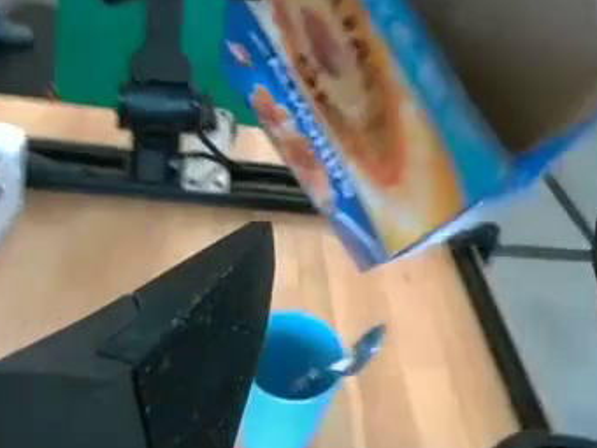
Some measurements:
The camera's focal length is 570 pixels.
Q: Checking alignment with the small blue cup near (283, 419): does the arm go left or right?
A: left
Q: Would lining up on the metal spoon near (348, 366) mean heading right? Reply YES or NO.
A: NO
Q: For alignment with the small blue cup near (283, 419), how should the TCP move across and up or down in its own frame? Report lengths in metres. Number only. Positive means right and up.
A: -0.068, -0.245
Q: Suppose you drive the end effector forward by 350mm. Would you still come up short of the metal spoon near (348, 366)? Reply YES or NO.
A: NO
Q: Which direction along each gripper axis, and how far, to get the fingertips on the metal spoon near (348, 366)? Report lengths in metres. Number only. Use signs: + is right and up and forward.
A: -0.025, -0.221, 0.224
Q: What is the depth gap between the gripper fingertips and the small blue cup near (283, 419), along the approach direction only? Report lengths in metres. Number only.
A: 0.200
